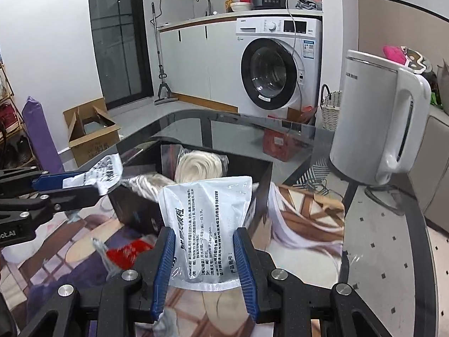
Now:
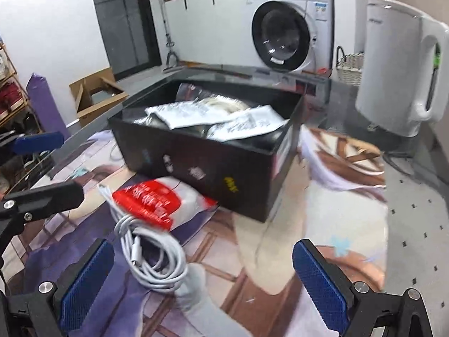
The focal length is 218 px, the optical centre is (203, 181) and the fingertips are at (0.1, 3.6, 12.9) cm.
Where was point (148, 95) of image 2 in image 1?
[139, 155]
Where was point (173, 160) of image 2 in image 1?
[158, 222]
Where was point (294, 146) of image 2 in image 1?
[261, 207]
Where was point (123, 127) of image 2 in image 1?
[117, 192]
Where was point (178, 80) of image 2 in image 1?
[165, 141]
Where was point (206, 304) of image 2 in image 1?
out of view
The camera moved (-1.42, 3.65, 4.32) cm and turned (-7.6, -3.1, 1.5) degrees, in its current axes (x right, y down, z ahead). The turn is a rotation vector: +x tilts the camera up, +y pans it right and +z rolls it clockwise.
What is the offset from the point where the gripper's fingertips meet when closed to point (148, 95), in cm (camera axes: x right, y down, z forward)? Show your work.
Same point in image 1: (139, 155)
Lens distortion: too large to triangulate
Estimated depth ≈ 24.6 cm
Right of the camera ≈ -6.7 cm
Down from the camera ≈ -10.5 cm
From the fingertips = (right, down, depth) - fingertips = (-6.7, -10.5, 24.6) - (0.1, 3.6, 12.9) = (-6.8, -14.1, 11.7) cm
Is that point where the fingertips would close? no
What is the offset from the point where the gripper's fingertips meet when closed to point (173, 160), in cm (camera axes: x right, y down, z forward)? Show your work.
Same point in image 1: (158, 222)
Lens distortion: too large to triangulate
Estimated depth ≈ 19.3 cm
Right of the camera = (x - centre x) * depth / focal length = (173 - 203) * 19.3 / 218 = -2.7 cm
Down from the camera = (y - centre y) * depth / focal length = (160 - 181) * 19.3 / 218 = -1.9 cm
From the fingertips = (right, down, depth) - fingertips = (-2.7, -1.9, 19.3) - (0.1, 3.6, 12.9) = (-2.8, -5.5, 6.4) cm
Is that point where the fingertips would close? no
